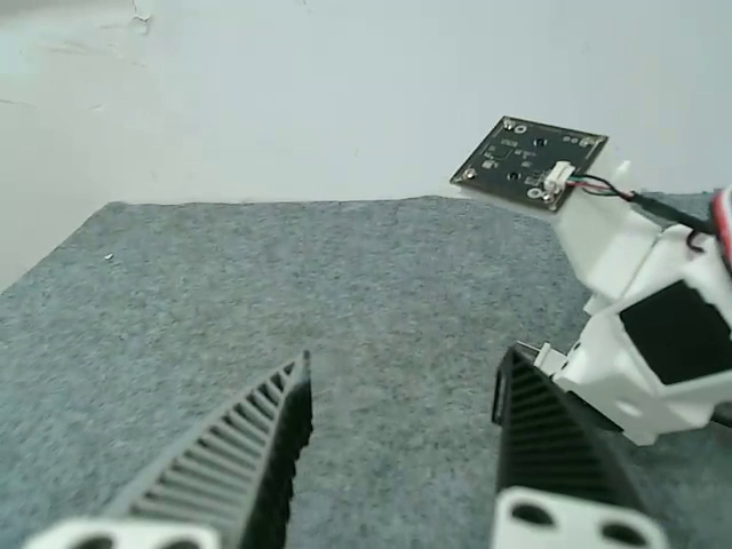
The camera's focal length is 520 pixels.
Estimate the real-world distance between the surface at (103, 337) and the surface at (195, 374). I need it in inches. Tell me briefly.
~3.9 inches
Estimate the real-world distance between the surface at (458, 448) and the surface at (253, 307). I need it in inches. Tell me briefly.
~7.8 inches
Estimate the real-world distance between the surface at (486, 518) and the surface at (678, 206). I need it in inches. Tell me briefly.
~12.8 inches
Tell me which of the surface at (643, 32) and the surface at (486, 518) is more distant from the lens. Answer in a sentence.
It would be the surface at (643, 32).
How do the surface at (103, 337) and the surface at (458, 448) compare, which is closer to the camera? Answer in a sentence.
The surface at (458, 448) is in front.
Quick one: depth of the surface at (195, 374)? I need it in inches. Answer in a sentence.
It's about 13.9 inches away.
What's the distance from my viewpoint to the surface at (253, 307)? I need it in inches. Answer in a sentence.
That's 15.9 inches.
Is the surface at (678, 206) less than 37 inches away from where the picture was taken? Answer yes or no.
Yes.
